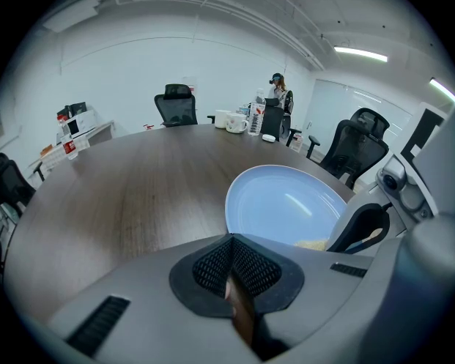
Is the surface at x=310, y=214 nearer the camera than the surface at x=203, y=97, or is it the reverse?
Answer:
the surface at x=310, y=214
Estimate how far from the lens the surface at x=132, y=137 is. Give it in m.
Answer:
0.428 m
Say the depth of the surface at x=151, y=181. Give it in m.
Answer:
0.217 m
